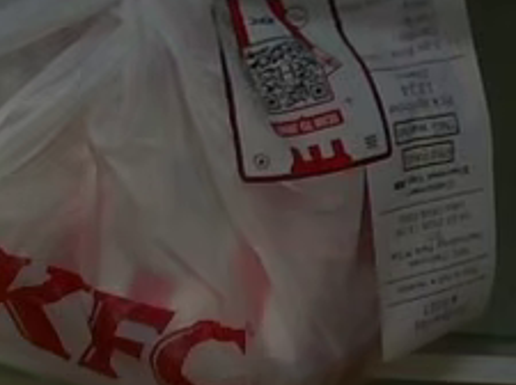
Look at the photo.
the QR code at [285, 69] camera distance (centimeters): 31.2
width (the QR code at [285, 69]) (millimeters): 25
